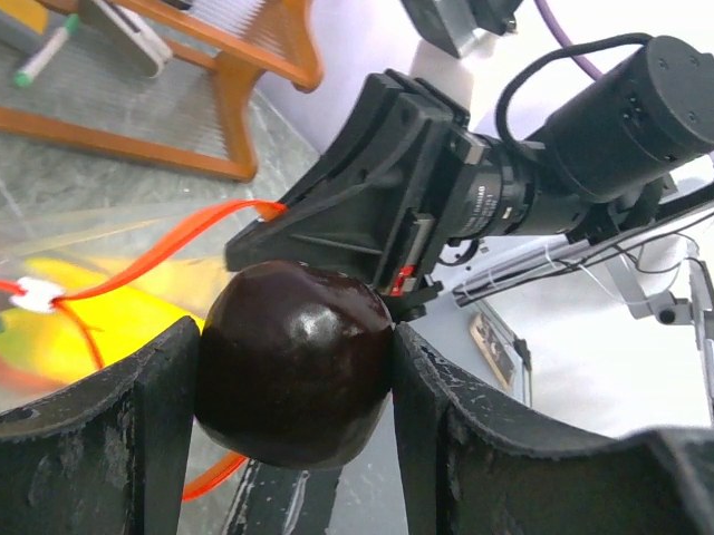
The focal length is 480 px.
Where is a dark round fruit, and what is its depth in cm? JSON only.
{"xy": [293, 368], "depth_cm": 12.2}
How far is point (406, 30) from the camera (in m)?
0.662
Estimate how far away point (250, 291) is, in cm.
13.1
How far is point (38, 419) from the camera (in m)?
0.071
